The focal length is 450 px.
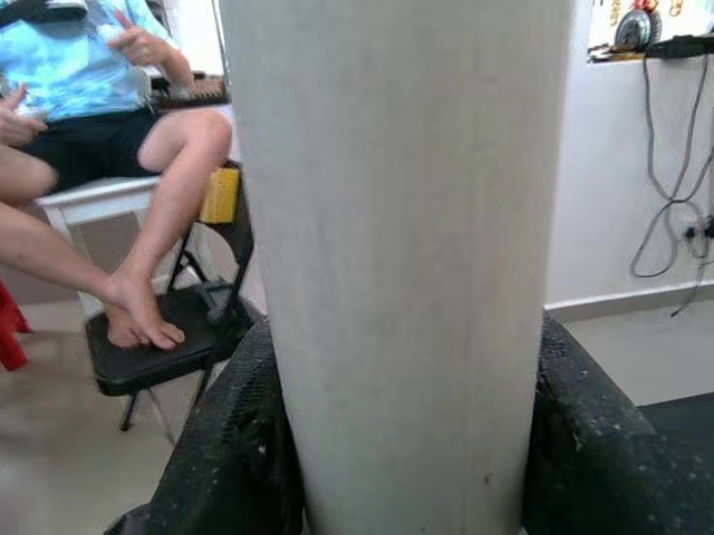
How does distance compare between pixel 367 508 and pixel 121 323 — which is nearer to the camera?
pixel 367 508

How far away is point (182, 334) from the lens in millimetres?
872

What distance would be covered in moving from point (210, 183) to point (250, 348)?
91.4 cm

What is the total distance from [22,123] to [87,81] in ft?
0.742

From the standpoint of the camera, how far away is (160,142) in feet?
3.209

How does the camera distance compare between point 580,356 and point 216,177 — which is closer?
point 580,356

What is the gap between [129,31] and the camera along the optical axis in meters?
0.976

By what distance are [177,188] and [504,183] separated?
940 mm

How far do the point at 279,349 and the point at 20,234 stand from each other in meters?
1.004

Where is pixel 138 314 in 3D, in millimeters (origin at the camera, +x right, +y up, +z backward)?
(-415, -96, -859)

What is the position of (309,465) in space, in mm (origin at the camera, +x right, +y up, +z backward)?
(-7, -28, -64)

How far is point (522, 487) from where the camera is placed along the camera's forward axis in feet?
0.216

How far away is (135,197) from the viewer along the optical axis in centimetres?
98.2

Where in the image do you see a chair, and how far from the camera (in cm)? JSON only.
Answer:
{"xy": [167, 340], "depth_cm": 85.3}

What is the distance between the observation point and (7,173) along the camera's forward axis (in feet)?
2.917

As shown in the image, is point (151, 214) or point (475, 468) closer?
point (475, 468)

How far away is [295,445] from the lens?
0.214 ft

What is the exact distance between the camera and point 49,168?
955 mm
